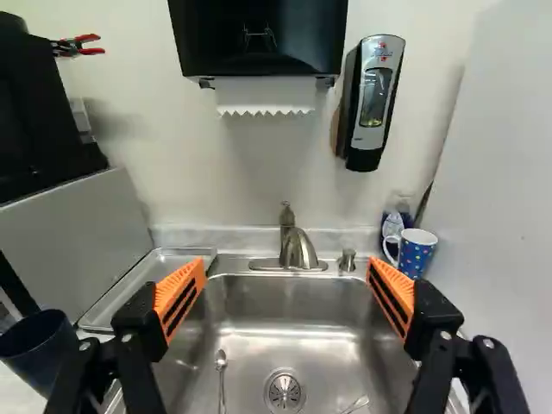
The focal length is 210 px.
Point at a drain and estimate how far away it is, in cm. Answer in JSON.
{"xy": [285, 392], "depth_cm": 55.2}
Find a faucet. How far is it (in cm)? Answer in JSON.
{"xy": [297, 248], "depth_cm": 44.8}
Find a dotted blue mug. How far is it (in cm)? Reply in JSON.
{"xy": [418, 252], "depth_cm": 55.1}
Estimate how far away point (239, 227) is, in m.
0.741
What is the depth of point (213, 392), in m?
0.549
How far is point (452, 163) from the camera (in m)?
0.522
